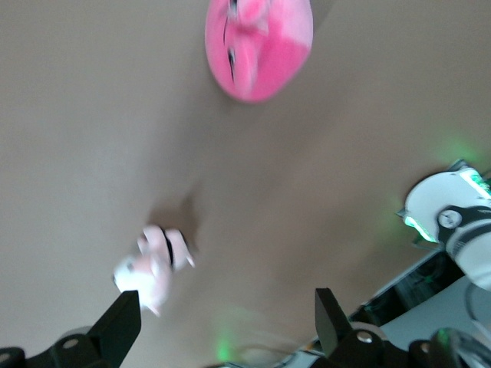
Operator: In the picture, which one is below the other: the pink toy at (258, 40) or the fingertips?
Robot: In the picture, the fingertips are below the pink toy at (258, 40).
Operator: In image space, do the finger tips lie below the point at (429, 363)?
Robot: No.
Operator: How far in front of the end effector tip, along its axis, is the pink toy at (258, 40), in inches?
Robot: 8.2 inches ahead.
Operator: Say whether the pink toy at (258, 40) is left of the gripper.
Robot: no
